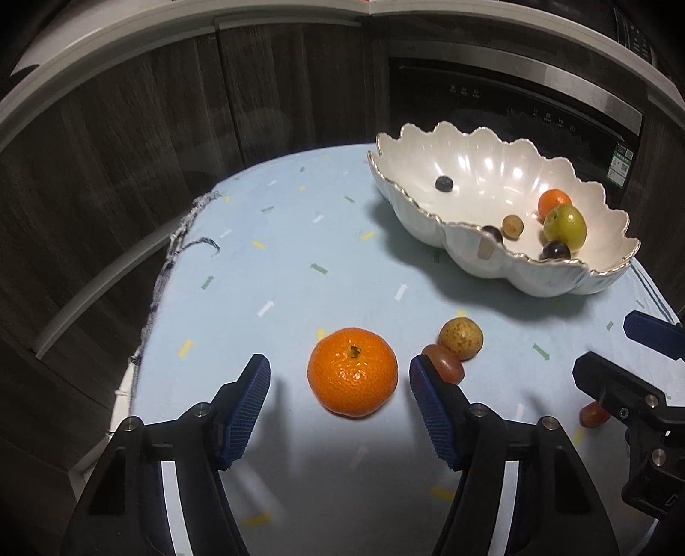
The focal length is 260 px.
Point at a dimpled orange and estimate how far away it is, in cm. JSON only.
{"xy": [353, 365], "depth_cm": 11.6}
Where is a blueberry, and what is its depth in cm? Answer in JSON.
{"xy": [443, 184], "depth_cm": 26.4}
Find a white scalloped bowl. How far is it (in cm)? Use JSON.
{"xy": [498, 178], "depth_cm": 27.6}
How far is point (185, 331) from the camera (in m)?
0.169
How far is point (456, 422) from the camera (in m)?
0.069
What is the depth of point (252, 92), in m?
0.354
